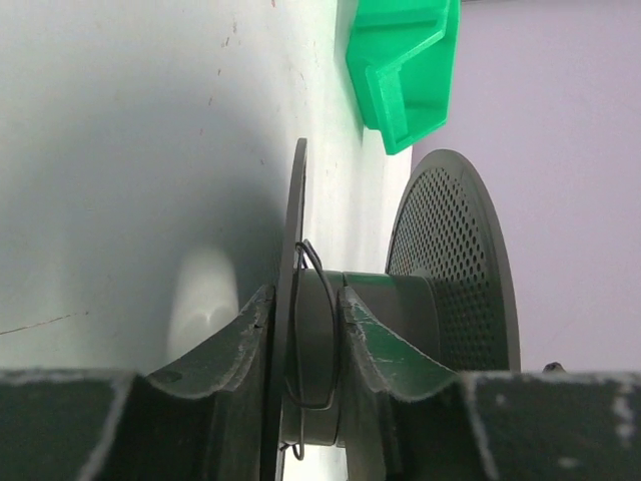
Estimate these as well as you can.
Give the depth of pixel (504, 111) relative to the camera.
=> 78.2 cm
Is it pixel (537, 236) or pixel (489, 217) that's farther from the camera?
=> pixel (537, 236)
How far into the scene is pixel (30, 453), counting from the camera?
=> 3.0 cm
